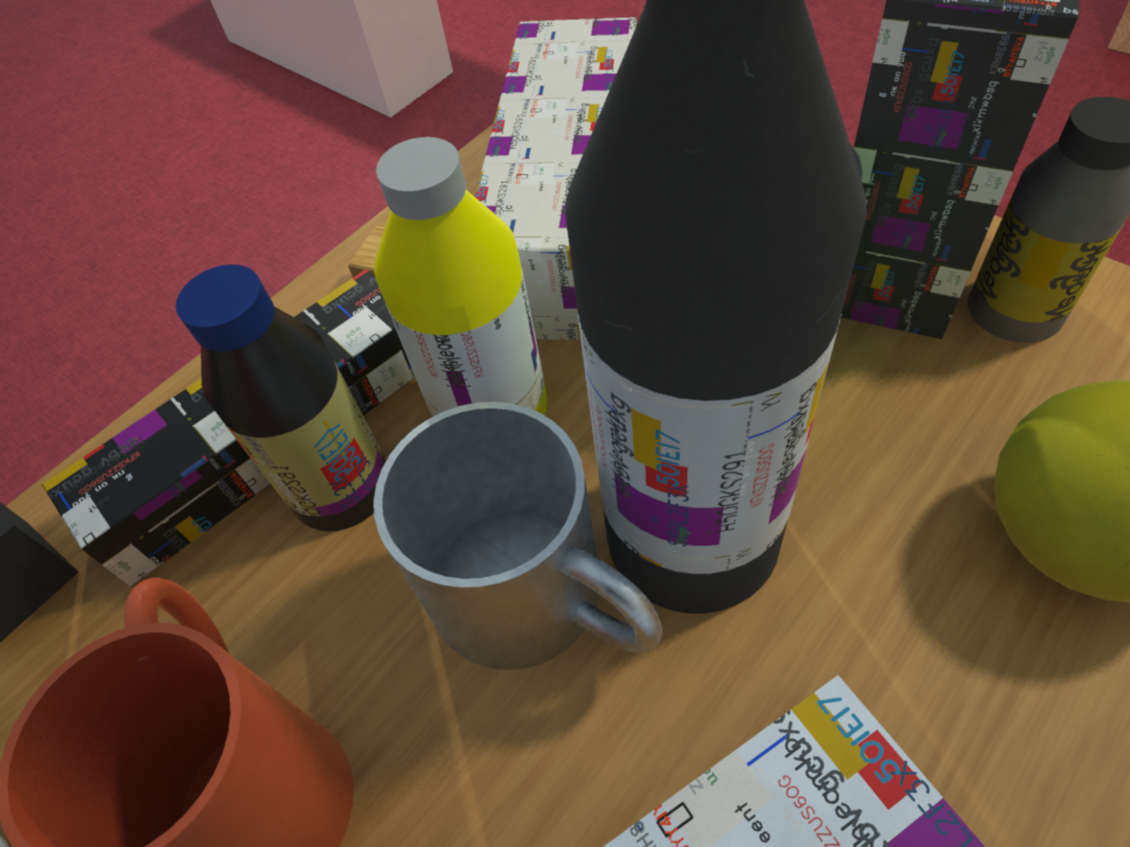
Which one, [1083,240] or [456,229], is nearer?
[456,229]

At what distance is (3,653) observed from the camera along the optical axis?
36.2 cm

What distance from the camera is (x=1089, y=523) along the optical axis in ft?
0.929

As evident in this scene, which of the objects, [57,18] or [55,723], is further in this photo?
[57,18]

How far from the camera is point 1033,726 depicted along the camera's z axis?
0.303 m

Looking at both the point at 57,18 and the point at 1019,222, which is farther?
the point at 57,18

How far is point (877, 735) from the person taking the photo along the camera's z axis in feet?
0.944

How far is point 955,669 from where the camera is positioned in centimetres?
31.7

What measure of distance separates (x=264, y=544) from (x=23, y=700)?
0.376 ft

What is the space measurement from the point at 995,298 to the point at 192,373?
41.5cm

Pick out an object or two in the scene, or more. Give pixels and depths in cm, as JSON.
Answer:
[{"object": "mug", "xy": [165, 743], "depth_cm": 29.7}]

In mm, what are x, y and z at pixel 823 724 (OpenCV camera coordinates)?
(92, 107, 292)

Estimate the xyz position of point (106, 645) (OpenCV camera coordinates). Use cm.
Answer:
(-13.9, 6.7, 24.8)

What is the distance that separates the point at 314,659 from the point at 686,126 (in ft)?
0.894

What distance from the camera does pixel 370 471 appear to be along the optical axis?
368mm

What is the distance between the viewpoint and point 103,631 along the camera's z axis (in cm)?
36.4

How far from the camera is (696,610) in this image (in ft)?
1.108

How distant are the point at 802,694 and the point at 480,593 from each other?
0.453 ft
